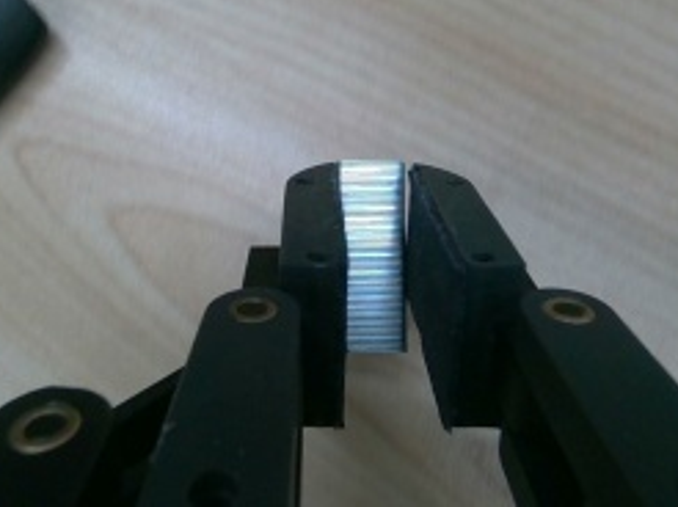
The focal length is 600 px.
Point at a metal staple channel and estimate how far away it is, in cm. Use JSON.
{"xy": [367, 177], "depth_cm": 10.6}
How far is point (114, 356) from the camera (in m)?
0.123
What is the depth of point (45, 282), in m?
0.128
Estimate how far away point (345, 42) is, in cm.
14.2
